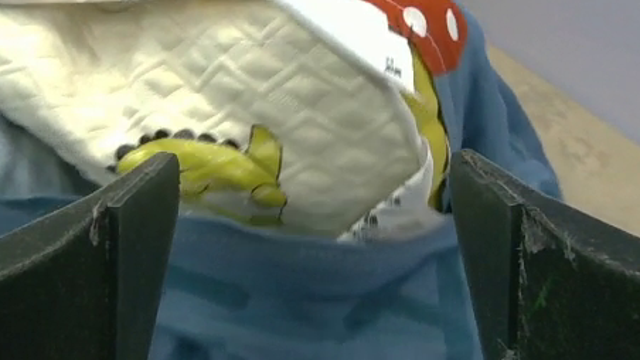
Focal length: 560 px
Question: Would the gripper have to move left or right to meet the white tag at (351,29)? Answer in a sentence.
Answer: Relative to my fingers, the white tag at (351,29) is on my right.

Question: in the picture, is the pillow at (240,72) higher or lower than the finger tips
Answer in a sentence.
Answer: The pillow at (240,72) is higher in the picture.

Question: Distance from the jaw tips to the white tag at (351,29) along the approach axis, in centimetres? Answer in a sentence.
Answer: Moving straight along its axis, the tool tip reaches the level of the white tag at (351,29) after 3.4 cm.

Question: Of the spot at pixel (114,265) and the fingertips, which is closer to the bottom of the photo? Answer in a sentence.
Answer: The spot at pixel (114,265) is nearer the bottom of the photo than the fingertips.

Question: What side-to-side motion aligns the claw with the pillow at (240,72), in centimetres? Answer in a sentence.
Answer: The side offset from the fingertips to the pillow at (240,72) works out to 2.2 cm to the left.

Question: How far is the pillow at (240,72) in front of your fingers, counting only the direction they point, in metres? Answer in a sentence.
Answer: Along the tool axis, the pillow at (240,72) sits beyond the tool tip by 0.031 m.

